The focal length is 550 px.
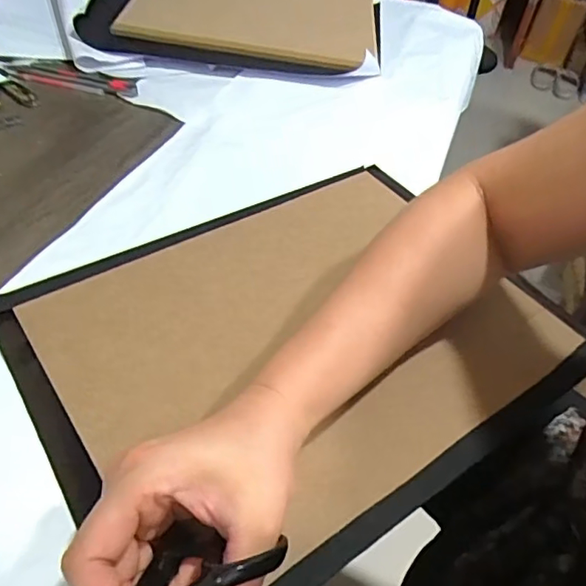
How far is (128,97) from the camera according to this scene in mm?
618

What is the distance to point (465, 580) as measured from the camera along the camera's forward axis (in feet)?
1.498

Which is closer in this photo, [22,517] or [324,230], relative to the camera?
[22,517]

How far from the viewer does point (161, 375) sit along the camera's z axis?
360 mm

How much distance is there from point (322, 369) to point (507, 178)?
0.172 meters

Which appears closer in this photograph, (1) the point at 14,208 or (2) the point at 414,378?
(2) the point at 414,378

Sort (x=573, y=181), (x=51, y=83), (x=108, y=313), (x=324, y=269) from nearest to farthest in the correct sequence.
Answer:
(x=573, y=181) → (x=108, y=313) → (x=324, y=269) → (x=51, y=83)

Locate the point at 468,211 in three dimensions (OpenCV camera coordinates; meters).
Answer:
(0.115, -0.053, 0.359)

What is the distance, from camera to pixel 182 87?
0.632m

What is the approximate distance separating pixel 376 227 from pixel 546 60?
2.355 m

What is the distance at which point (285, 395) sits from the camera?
0.291 meters

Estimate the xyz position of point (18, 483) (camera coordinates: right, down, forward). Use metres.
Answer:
(-0.152, 0.106, 0.306)

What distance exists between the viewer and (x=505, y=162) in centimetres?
35.9

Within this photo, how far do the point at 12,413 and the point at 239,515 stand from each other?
17.6cm

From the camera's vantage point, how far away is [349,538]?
0.967 feet

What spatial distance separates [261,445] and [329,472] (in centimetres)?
7.5

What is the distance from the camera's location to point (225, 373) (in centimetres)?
36.6

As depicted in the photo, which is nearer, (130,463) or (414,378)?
(130,463)

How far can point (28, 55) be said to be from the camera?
0.668 meters

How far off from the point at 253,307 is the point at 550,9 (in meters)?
2.305

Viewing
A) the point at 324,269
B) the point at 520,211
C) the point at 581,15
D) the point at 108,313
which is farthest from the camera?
the point at 581,15

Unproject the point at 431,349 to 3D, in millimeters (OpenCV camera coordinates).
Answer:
(100, 40, 391)

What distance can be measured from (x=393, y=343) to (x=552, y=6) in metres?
2.334
